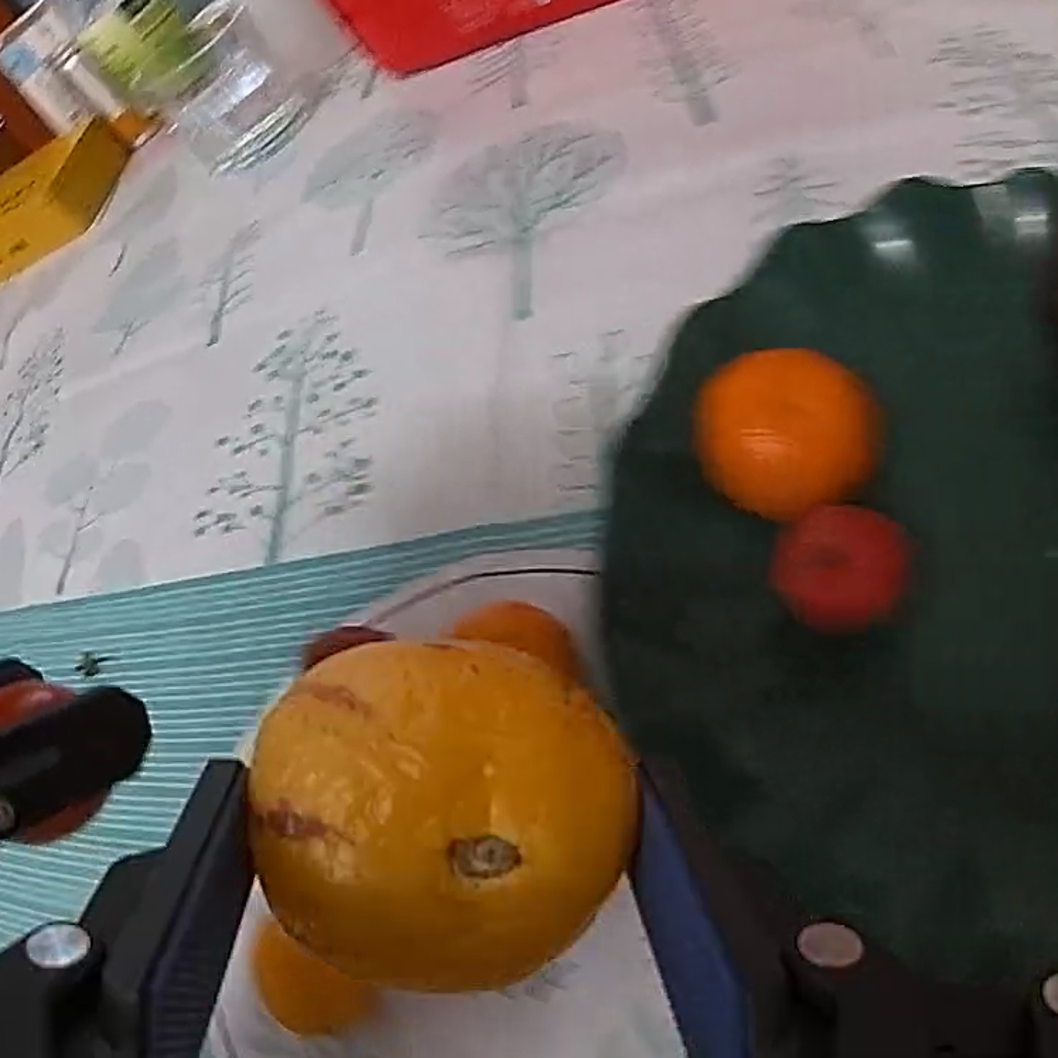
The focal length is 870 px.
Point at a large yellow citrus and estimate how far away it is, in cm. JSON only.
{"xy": [444, 829], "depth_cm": 9.6}
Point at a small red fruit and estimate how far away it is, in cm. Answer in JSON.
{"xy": [839, 565], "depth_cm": 18.4}
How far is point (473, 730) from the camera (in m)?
0.102
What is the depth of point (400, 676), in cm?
10.8
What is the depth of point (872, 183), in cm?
26.8
